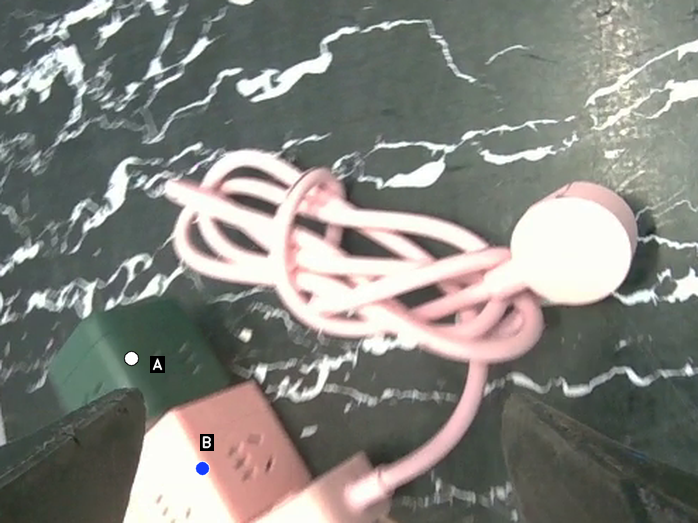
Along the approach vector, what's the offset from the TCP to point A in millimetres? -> 83 mm
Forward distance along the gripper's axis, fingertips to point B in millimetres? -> 42 mm
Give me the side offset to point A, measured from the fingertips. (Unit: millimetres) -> 86 mm to the left
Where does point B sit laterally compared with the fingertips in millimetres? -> 53 mm to the left
